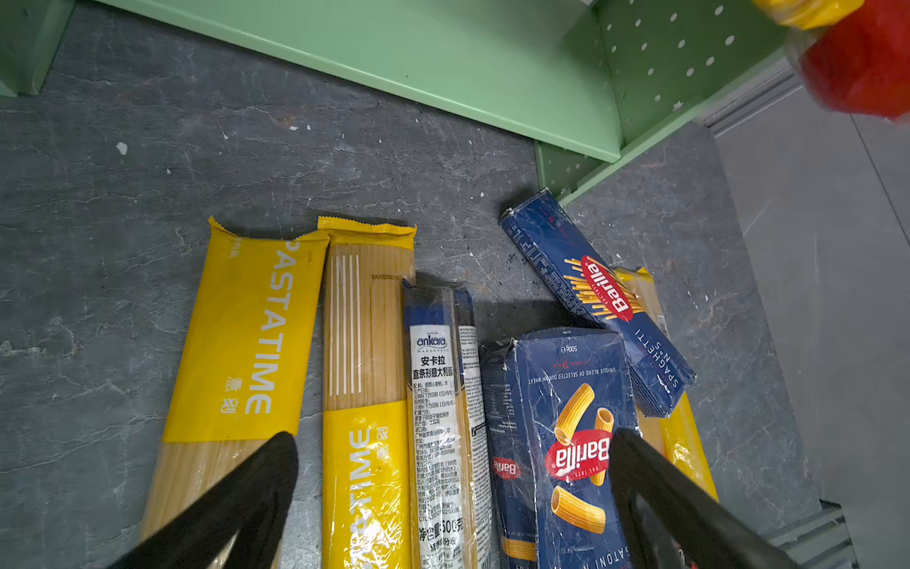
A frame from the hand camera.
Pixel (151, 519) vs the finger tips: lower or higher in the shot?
Lower
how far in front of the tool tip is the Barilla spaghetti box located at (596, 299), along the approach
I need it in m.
0.242 m
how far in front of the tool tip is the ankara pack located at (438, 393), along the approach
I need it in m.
0.131 m
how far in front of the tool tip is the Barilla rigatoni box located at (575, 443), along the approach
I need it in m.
0.127 m
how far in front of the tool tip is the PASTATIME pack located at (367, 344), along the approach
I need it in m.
0.152 m
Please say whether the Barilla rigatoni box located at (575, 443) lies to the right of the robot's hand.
Yep
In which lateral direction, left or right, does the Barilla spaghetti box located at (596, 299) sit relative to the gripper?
Right
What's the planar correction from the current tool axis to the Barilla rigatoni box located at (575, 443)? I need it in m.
Right by 0.109 m and down by 0.168 m
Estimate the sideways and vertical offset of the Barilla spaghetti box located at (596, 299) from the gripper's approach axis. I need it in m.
Right by 0.159 m and down by 0.098 m
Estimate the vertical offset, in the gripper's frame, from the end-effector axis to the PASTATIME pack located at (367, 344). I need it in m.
Down by 0.084 m
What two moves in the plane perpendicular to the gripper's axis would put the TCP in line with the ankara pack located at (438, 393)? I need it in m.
Left by 0.013 m and down by 0.116 m
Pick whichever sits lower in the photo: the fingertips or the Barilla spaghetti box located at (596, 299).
The fingertips
